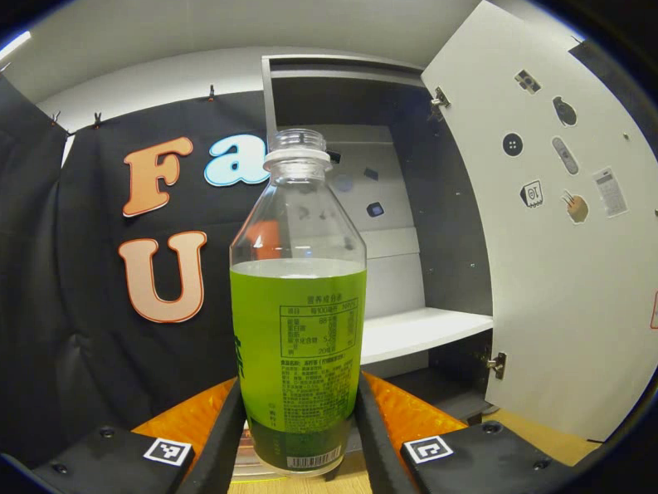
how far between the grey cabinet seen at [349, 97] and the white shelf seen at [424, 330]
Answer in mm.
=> 590 mm
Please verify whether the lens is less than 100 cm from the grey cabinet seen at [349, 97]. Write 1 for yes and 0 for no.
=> 1
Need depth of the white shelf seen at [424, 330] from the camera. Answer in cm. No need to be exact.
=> 43 cm
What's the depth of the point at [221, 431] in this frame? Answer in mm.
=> 75 mm
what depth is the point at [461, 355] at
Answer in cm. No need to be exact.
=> 48 cm
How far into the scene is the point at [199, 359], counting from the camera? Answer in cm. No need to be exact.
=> 67 cm
